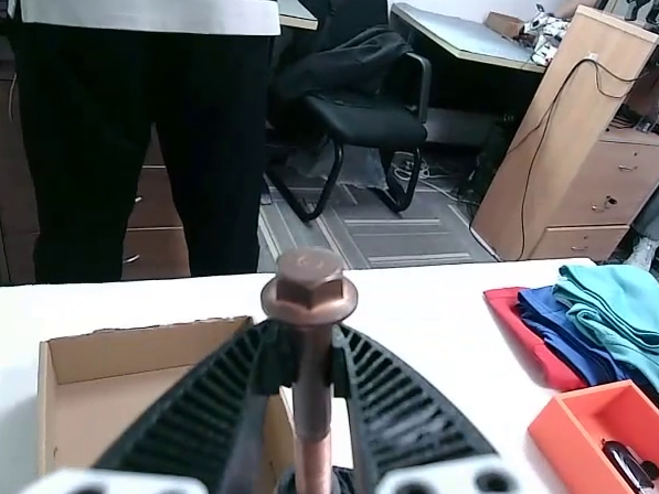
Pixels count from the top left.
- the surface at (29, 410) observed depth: 37.2 centimetres.
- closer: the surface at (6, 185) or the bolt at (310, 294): The bolt at (310, 294).
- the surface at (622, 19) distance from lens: 155.8 centimetres.
